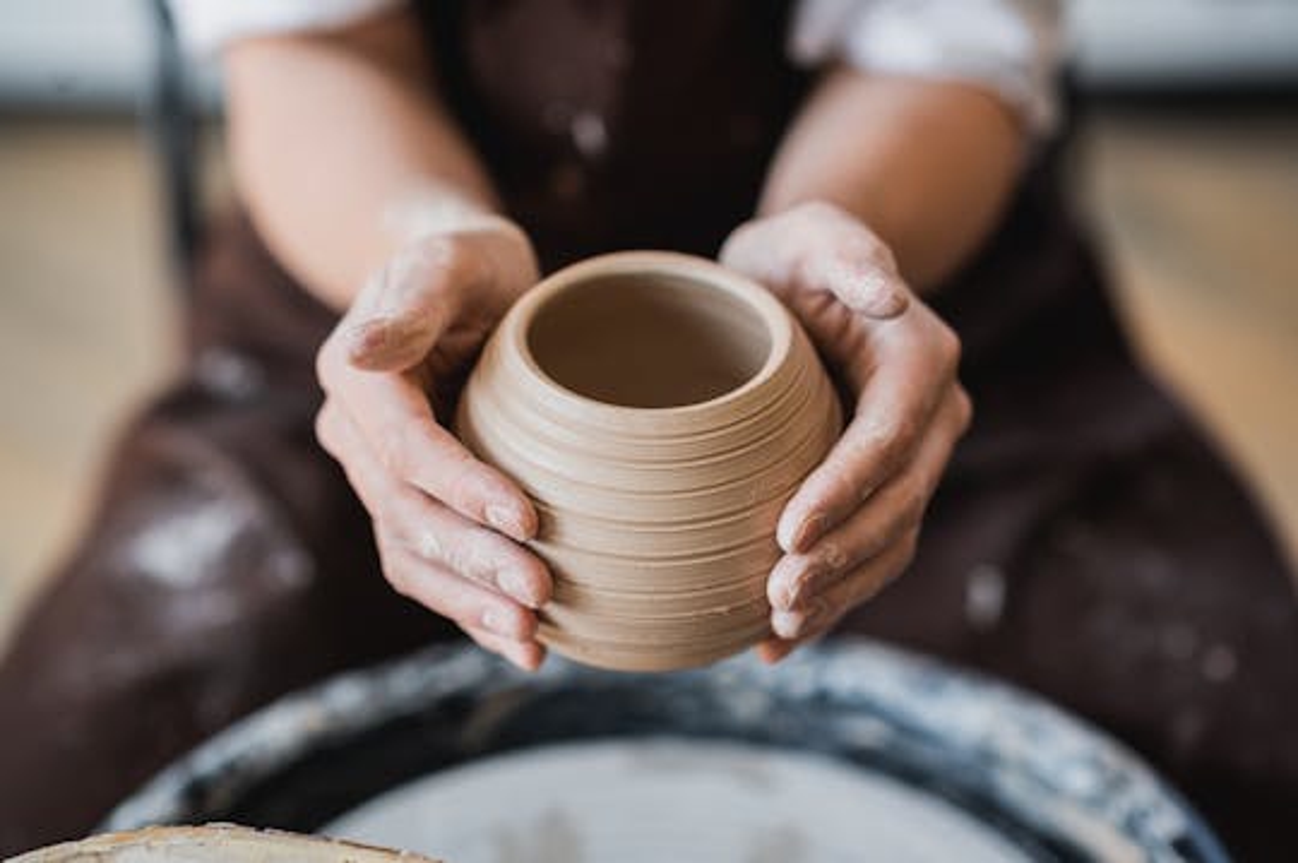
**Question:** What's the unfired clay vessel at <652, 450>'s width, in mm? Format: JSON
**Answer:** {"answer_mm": 135}

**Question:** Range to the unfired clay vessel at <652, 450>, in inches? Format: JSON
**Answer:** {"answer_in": 31.8}

